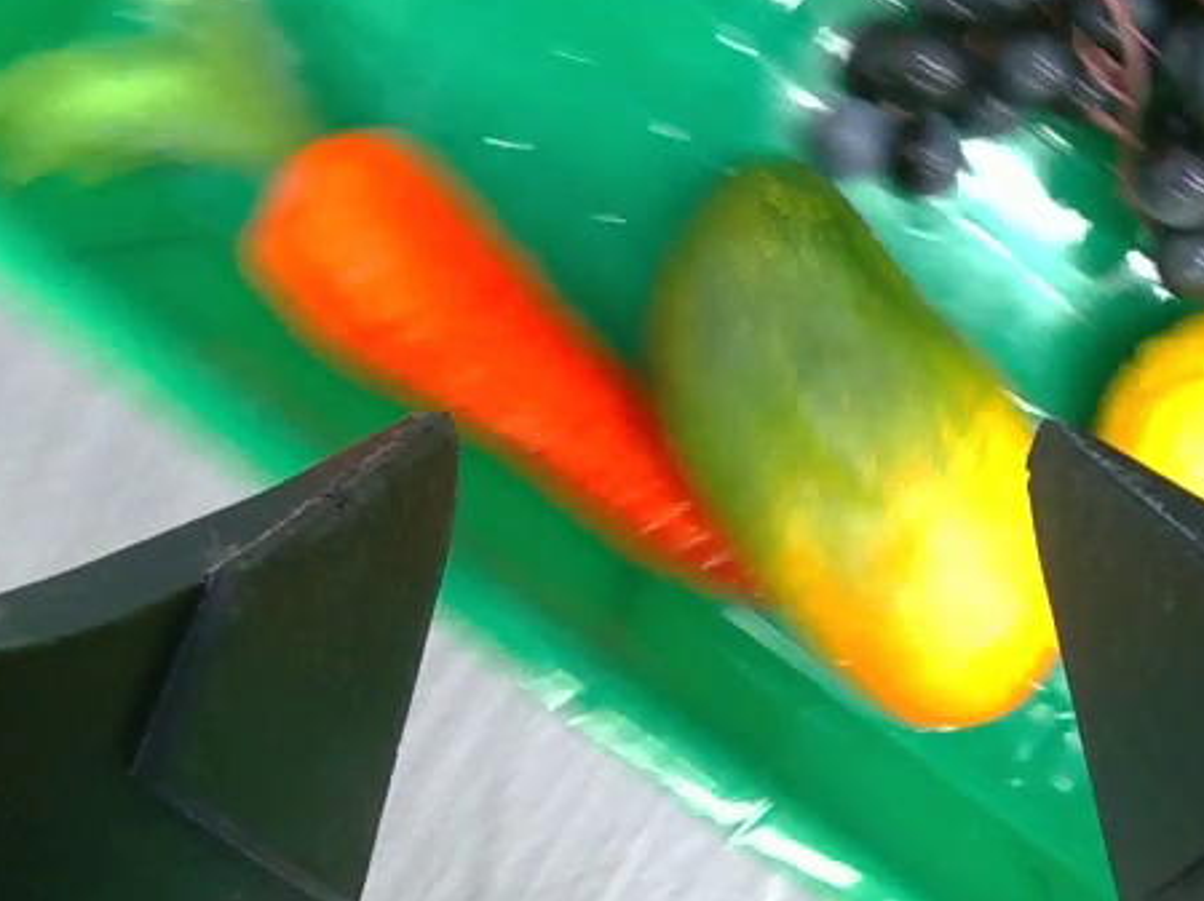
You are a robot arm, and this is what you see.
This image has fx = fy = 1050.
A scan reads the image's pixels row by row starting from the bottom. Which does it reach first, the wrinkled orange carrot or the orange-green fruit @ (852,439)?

The orange-green fruit

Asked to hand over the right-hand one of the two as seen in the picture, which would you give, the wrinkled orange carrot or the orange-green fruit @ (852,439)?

The orange-green fruit

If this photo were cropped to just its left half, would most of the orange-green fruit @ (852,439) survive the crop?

No

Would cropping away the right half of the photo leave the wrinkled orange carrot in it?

Yes

